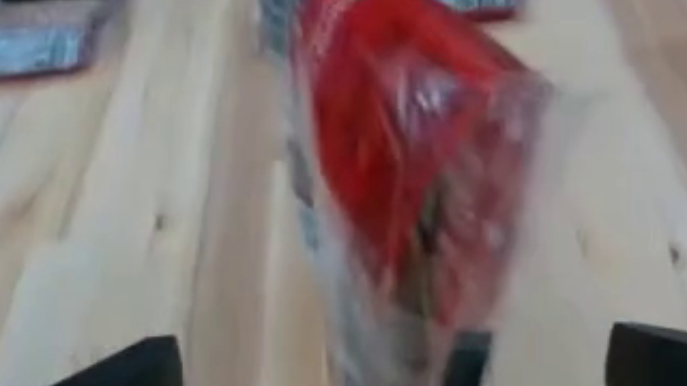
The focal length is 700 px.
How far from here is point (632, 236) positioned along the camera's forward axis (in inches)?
10.97

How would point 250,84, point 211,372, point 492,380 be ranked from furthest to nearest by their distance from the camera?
point 250,84, point 211,372, point 492,380

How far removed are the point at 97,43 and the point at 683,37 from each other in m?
0.371

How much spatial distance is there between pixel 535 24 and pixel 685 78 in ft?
0.291

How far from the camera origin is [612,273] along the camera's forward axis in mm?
269

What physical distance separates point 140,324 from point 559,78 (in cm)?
23.6

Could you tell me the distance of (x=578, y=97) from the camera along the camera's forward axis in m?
0.343

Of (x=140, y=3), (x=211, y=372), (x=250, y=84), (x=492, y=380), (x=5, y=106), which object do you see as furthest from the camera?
(x=140, y=3)

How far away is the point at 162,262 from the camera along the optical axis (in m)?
0.330

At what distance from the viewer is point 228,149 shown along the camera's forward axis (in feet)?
1.240

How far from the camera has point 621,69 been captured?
13.77 inches

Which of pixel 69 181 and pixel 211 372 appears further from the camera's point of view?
pixel 69 181

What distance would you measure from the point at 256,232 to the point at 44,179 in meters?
0.151

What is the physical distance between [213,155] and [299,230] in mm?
82

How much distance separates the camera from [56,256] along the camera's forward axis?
0.350 metres

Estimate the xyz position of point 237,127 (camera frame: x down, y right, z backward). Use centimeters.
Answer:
(-3.6, -6.0, -39.0)

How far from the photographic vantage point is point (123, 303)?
1.040 feet

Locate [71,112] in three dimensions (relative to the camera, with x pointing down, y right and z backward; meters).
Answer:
(-0.051, -0.172, -0.440)

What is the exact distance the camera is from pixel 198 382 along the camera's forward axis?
10.92 inches

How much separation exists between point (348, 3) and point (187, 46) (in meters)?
0.333

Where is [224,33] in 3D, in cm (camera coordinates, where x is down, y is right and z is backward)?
(-10.4, -7.9, -46.4)

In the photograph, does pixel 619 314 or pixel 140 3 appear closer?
pixel 619 314

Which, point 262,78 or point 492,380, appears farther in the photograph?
point 262,78
